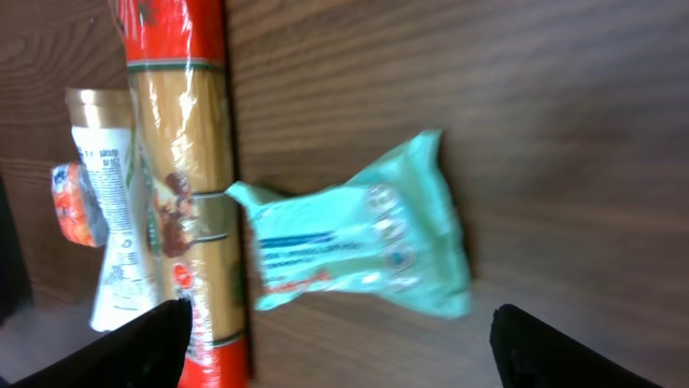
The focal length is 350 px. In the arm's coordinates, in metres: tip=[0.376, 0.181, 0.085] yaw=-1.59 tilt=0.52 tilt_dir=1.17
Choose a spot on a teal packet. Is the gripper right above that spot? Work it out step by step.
Teal packet: pixel (360, 237)
Where the gripper would land: (417, 237)
Error right in the image: about -0.026 m
Error up in the image: about -0.003 m
Image right, in the arm's axes = (cos(yaw), sin(yaw)) = (cos(-1.59), sin(-1.59)) = (-0.019, -1.000)
Image up, in the arm's axes = (-sin(yaw), cos(yaw)) = (1.000, -0.019)
Move = error right * image right + error up * image up = -0.026 * (-0.019, -1.000) + (-0.003) * (1.000, -0.019) = (-0.003, 0.026) m
New position = tip + move = (0.376, 0.181) + (-0.003, 0.026) = (0.373, 0.207) m
Distance to move = sqrt((-0.003)^2 + 0.026^2) = 0.026 m
Lined up (within 0.02 m)? 0.026 >= 0.02, so no
